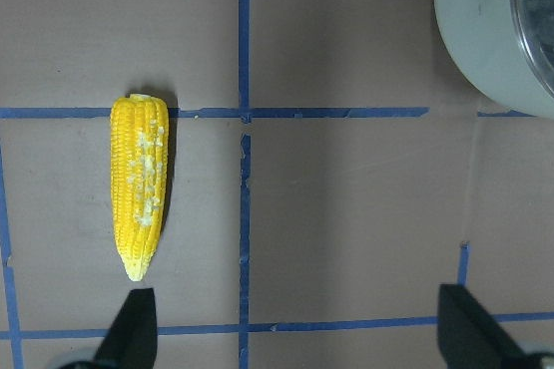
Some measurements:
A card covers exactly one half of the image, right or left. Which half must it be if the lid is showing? Left
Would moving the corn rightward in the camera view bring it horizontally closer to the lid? Yes
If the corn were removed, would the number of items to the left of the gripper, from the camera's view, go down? Yes
